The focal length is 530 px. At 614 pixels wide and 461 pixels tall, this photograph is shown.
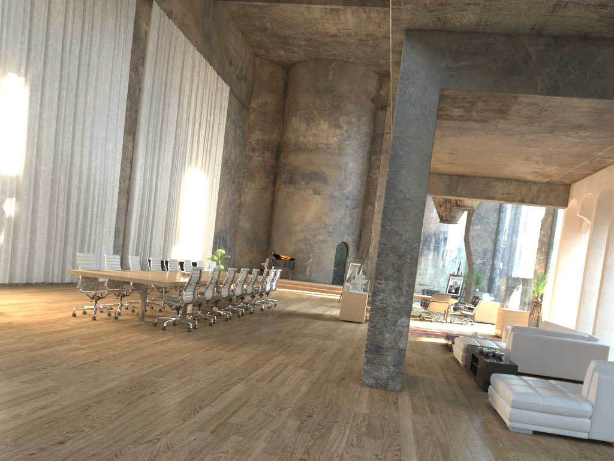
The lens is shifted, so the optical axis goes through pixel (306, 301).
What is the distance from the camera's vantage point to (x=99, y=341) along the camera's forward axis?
6641 millimetres

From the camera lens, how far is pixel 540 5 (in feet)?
15.8

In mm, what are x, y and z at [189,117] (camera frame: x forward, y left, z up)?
(19717, 4386, 6896)

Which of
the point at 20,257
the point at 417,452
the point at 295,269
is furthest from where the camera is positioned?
the point at 295,269

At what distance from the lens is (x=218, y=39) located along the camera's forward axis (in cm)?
2201

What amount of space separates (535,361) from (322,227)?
65.7 ft

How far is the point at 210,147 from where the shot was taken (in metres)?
22.2

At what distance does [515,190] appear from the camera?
1274cm

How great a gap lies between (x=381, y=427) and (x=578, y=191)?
10004mm

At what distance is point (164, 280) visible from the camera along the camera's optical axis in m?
8.07

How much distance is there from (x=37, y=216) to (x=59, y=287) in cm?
173

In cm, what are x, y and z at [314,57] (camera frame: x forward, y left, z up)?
(2645, -38, 1226)

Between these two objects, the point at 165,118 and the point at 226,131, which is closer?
the point at 165,118

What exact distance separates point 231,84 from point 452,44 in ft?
67.8

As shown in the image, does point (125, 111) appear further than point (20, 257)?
Yes

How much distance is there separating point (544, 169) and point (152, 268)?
858 cm

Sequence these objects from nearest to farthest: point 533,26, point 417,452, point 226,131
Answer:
point 417,452, point 533,26, point 226,131

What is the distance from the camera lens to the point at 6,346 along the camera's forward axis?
18.9 feet

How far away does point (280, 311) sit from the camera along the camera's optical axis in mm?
13357

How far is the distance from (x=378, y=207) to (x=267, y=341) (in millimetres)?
13098

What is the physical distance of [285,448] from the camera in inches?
142

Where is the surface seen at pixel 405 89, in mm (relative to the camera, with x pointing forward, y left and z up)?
(5609, -1044, 2262)

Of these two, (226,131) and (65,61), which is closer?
(65,61)
